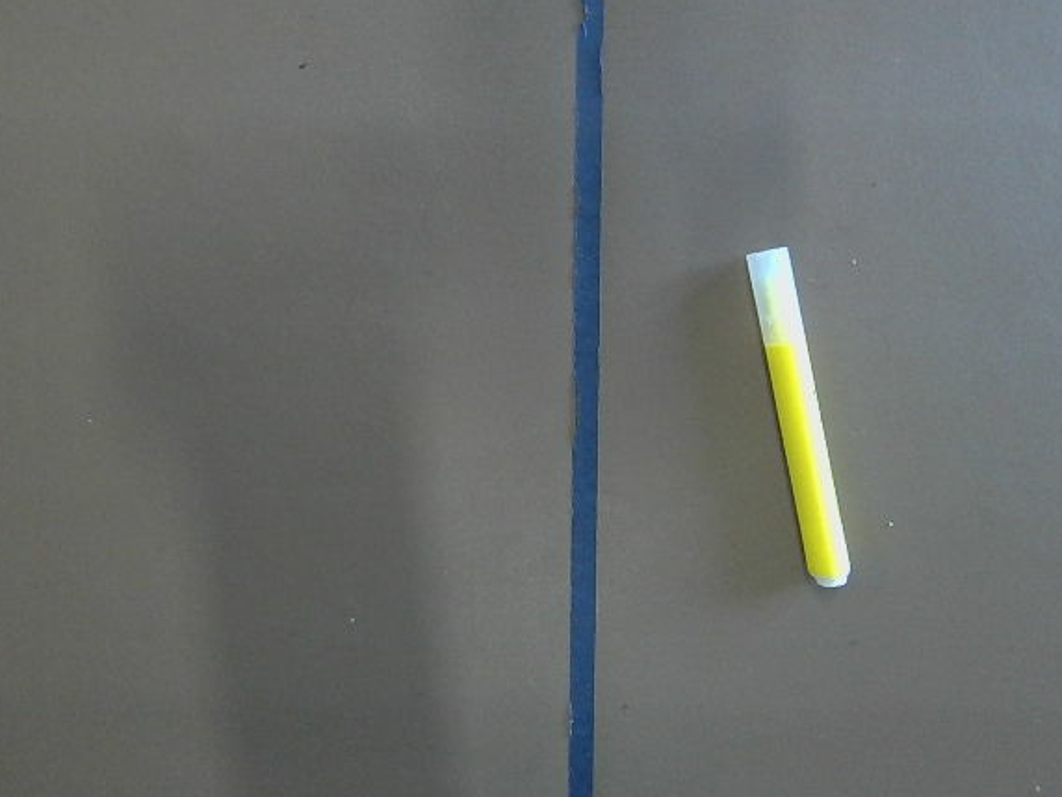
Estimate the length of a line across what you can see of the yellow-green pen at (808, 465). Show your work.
True span ≈ 13.2 cm
Edges: (767, 252), (832, 585)
Span in the image = √((832 - 767)² + (585 - 252)²) = 339 px
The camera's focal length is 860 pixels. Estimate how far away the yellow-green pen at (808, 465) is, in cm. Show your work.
Depth = focal length × true span / span in the image = 860 × 13.2 / 339 = 33.5 cm
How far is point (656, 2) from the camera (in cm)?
32.3
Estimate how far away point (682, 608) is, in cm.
34.4
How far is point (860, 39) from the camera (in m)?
0.323
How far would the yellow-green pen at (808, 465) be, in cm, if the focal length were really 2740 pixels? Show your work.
Depth = focal length × true span / span in the image = 2740 × 13.2 / 339 = 106.7 cm
